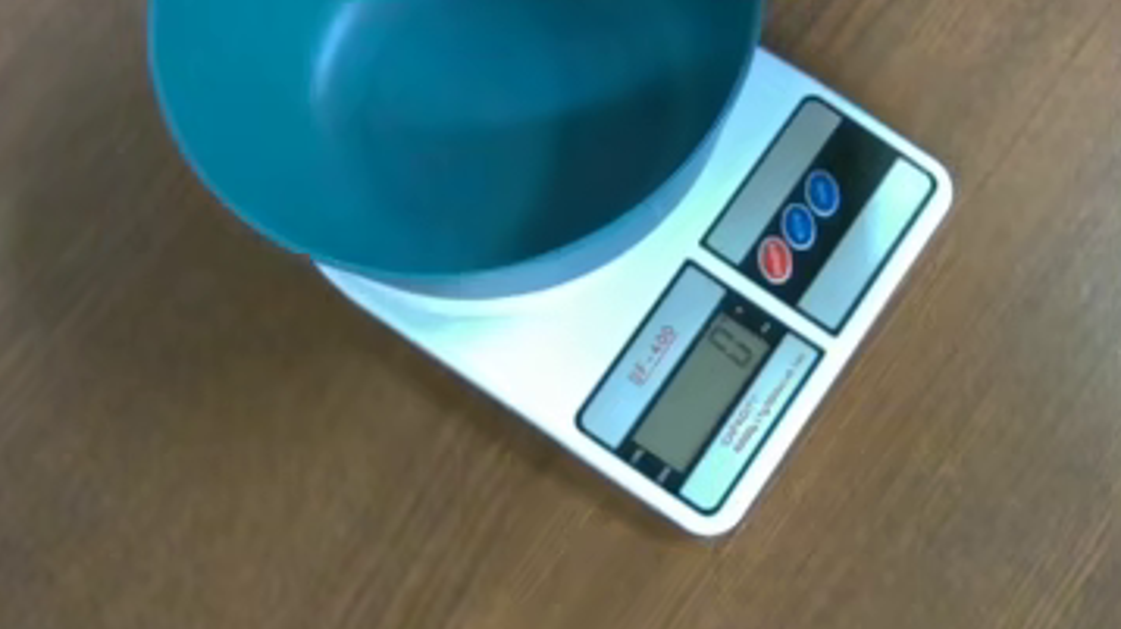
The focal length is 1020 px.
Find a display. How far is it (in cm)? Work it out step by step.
Pixel: (706, 383)
Edge pixels: (658, 456), (744, 329)
Size in the image = √((744 - 658)² + (456 - 329)²) = 153 px
Real size ≈ 5.1 cm
Distance = focal length × real size / size in the image = 1020 × 5.1 / 153 = 34.0 cm
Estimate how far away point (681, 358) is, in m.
0.336
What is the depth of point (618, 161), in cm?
32.6
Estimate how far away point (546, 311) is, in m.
0.337
